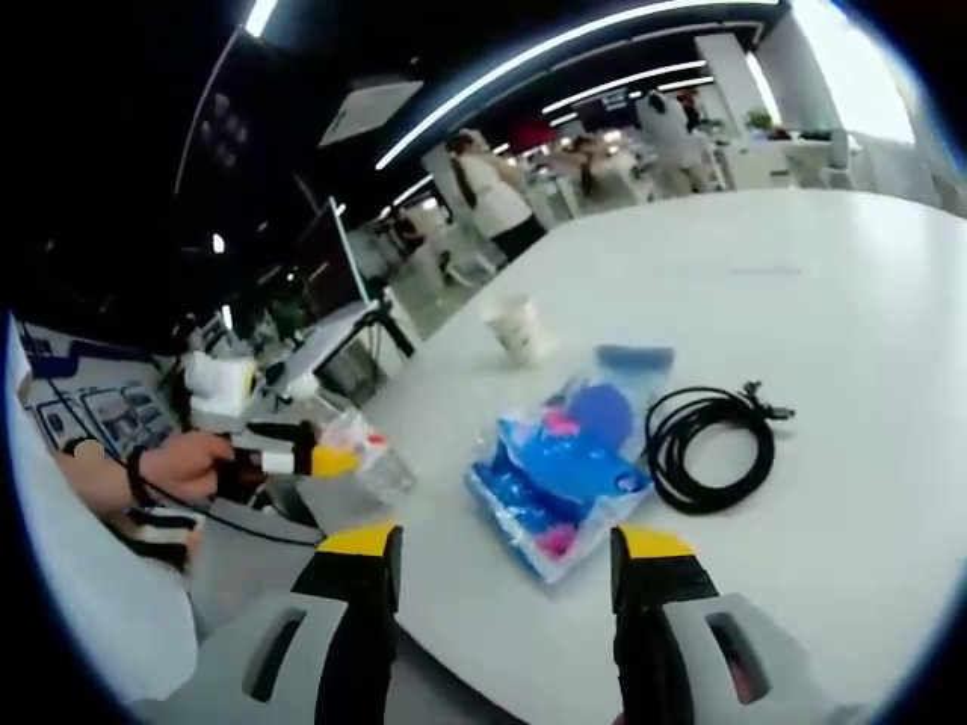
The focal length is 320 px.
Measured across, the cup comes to 5.7 centimeters.
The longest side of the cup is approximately 9.6 centimeters.
